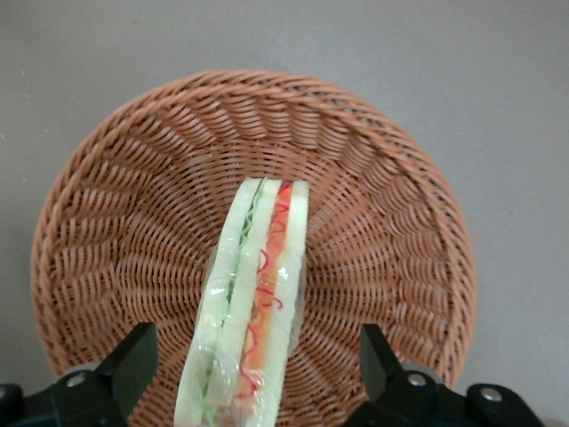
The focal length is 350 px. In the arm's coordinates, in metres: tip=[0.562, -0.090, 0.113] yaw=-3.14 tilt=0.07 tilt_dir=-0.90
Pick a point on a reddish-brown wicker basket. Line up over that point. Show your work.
Reddish-brown wicker basket: pixel (137, 204)
Spot straight below the gripper: (264, 317)
Offset right in the image ≈ -0.106 m
Offset up in the image ≈ 0.053 m
Image right, in the arm's axes = (cos(yaw), sin(yaw)) = (cos(-3.14), sin(-3.14)) = (-1.000, -0.002)
Image up, in the arm's axes = (-sin(yaw), cos(yaw)) = (0.002, -1.000)
Move = offset right * image right + offset up * image up = -0.106 * (-1.000, -0.002) + 0.053 * (0.002, -1.000) = (0.106, -0.053) m
Goal = tip + move = (0.562, -0.090) + (0.106, -0.053) = (0.668, -0.143) m
Length of the move = sqrt(0.106^2 + (-0.053)^2) = 0.119 m
Lined up to begin with (within 0.02 m)? 0.119 >= 0.02, so no
